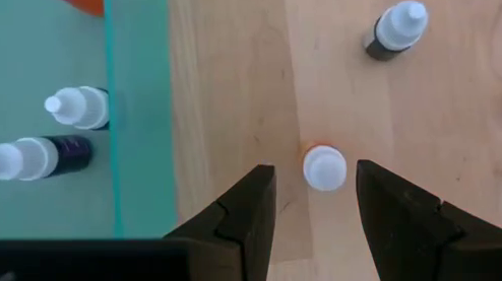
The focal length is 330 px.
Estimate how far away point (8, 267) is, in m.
0.035
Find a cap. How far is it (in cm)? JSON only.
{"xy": [325, 163], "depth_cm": 12.1}
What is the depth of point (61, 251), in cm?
3.4
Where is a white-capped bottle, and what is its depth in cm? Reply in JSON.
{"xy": [76, 106], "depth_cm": 12.6}
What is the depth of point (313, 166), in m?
0.123
